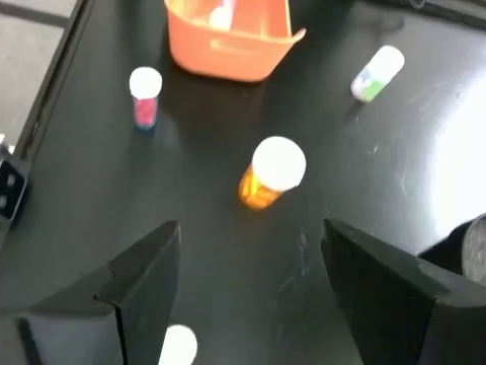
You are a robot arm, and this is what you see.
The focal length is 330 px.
Prompt: Tell me: right or left, which direction moves the gripper away from the white cap near x=279, y=157?
Response: Left.

Prompt: Going from the opaque orange plastic bin near x=239, y=55 to the white cap near x=279, y=157, what are the camera-frame left/right, up/down and forward/back distances? In inches, please.
Response: 1.2 inches to the right; 4.3 inches down; 2.4 inches back.

